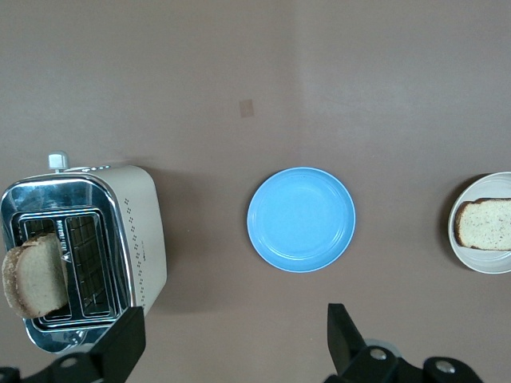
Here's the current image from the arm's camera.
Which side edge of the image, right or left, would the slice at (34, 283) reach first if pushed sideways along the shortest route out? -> left
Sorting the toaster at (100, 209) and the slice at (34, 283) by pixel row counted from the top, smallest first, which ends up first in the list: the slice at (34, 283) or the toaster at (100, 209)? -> the toaster
